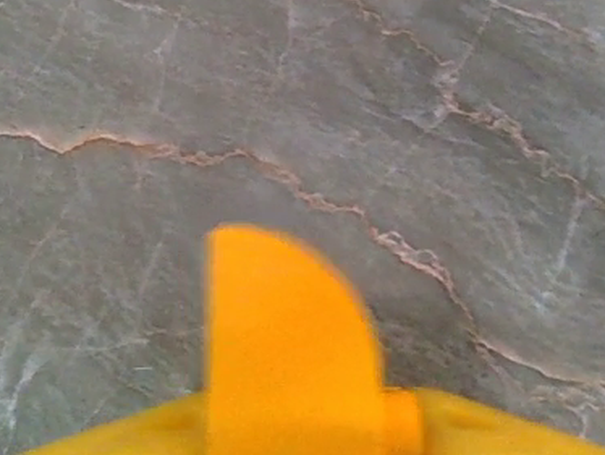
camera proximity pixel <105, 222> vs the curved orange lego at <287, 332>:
the curved orange lego at <287, 332>
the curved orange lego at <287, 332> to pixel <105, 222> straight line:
5 cm
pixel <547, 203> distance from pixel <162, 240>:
6 cm
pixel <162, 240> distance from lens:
11 cm
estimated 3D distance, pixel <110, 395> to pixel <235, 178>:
4 cm
